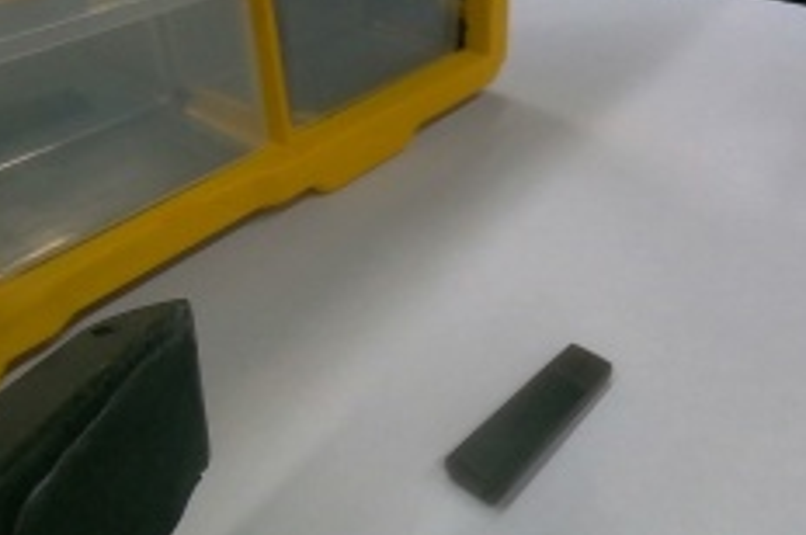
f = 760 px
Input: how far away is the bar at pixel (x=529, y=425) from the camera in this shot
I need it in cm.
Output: Roughly 21.4 cm.
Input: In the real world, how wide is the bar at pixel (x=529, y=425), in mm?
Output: Roughly 19 mm.
